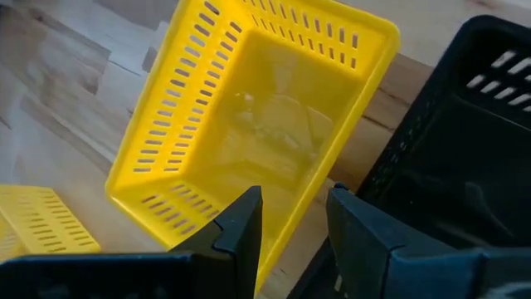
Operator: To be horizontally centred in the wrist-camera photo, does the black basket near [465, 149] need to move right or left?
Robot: Left
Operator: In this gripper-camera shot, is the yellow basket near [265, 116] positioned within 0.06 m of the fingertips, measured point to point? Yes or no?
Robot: No
